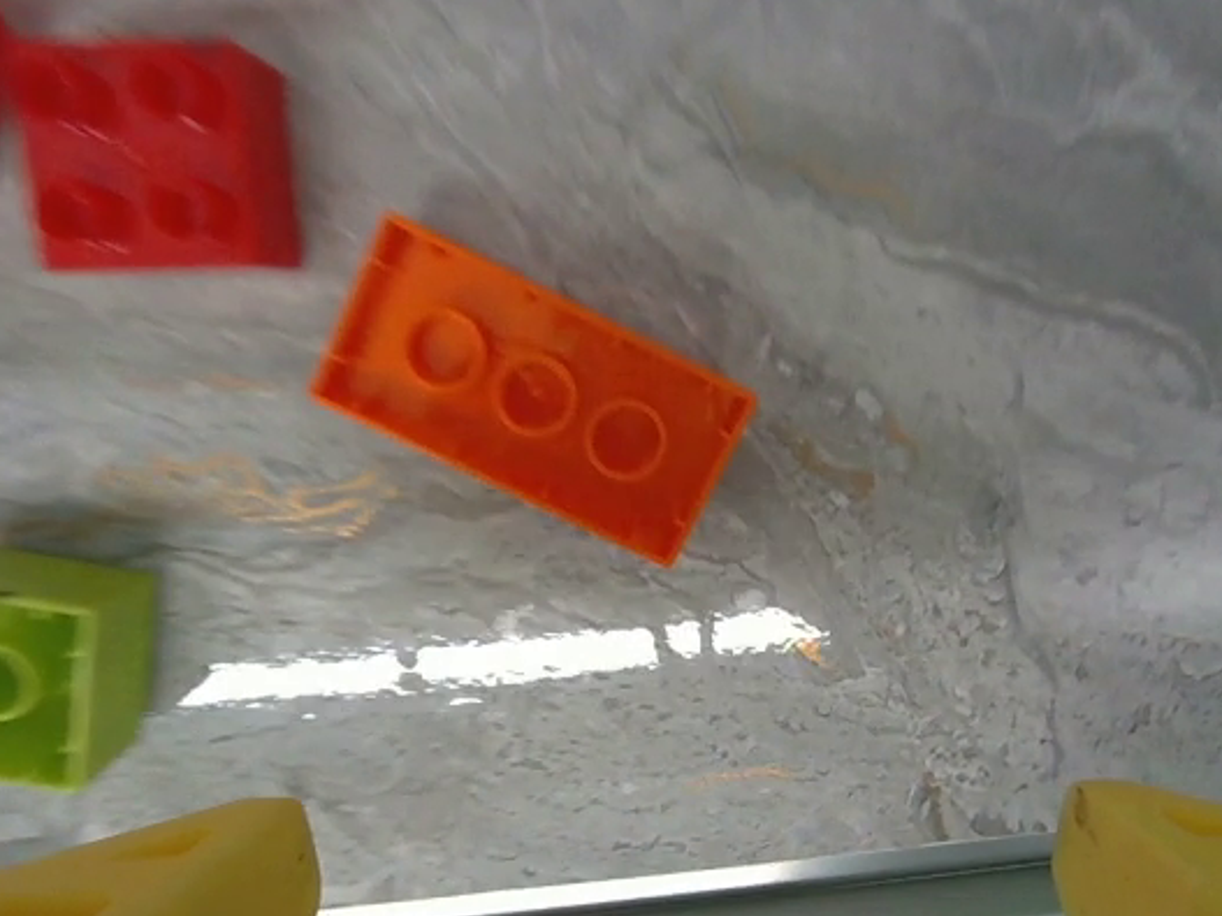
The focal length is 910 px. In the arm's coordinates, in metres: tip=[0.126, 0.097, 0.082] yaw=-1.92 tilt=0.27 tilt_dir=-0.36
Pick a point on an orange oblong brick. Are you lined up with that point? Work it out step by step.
Orange oblong brick: at (534, 390)
Where the gripper would land: (681, 619)
Gap right in the picture ≈ -0.023 m
Gap up in the picture ≈ 0.043 m
Picture right, in the arm's axes = (cos(yaw), sin(yaw)) = (cos(-1.92), sin(-1.92)) = (-0.342, -0.940)
Picture up, in the arm's axes = (-sin(yaw), cos(yaw)) = (0.940, -0.342)
Move = gap right × picture right + gap up × picture up = -0.023 × (-0.342, -0.940) + 0.043 × (0.940, -0.342) = (0.048, 0.007) m
New position = tip + move = (0.126, 0.097) + (0.048, 0.007) = (0.174, 0.104) m
Length of the move = √(0.048² + 0.007²) = 0.049 m
Lined up (within 0.02 m)? 0.049 ≥ 0.02, so no
